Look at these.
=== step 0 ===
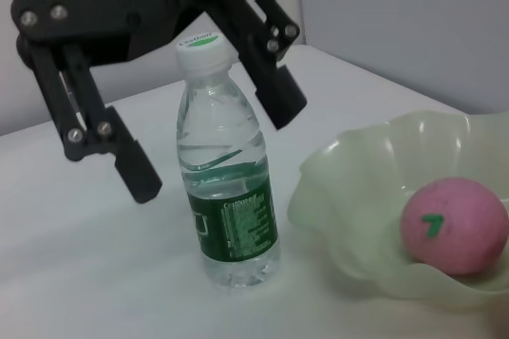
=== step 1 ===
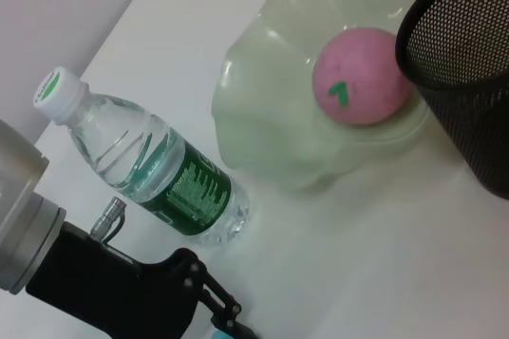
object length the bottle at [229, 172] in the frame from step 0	17.8 cm
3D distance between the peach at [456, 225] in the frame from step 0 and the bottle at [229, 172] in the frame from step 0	14.6 cm
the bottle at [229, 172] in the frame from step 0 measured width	5.8 cm
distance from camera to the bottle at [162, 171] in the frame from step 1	39.4 cm
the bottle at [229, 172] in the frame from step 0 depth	37.2 cm
